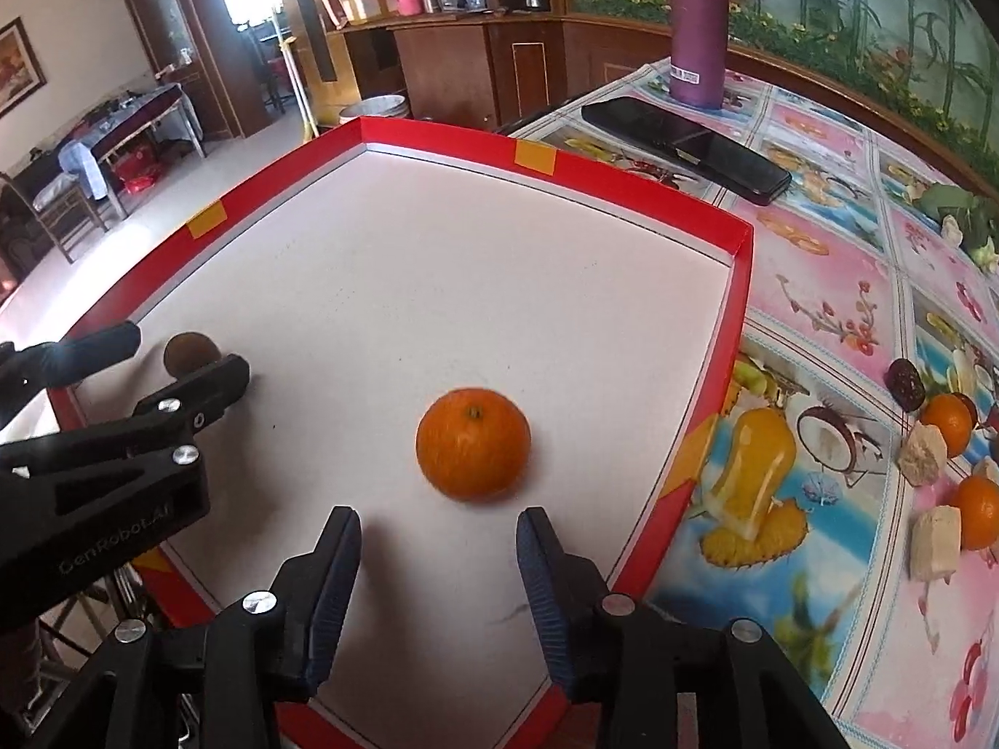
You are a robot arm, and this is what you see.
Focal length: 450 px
Scanning the photo from its left edge to its right, does the centre come before or after the black phone?
A: before
B: after
Answer:
A
Which side of the orange seen at (x=471, y=437), left or right in the camera view, faces away from the black phone?
A: right
B: left
Answer:
B
To bring the brown round fruit seen at (x=188, y=352) into the middle of the view after focusing on the orange seen at (x=471, y=437), should I tell the operator to pan right or left?
A: left
B: right
Answer:
A
Were the photo printed and hung upside down on a wall, which of the black phone or the orange seen at (x=471, y=437) would be seen nearer the floor?
A: the black phone
B: the orange
Answer:
A
With pixel columns counted from the left edge, is the brown round fruit seen at (x=188, y=352)'s column minus the centre column negative or positive?
A: negative
B: positive
Answer:
A
Suppose a leash fixed at the camera lets a toy go as far as the brown round fruit seen at (x=188, y=352) at most. Could the toy get to the black phone?
A: yes
B: no
Answer:
B
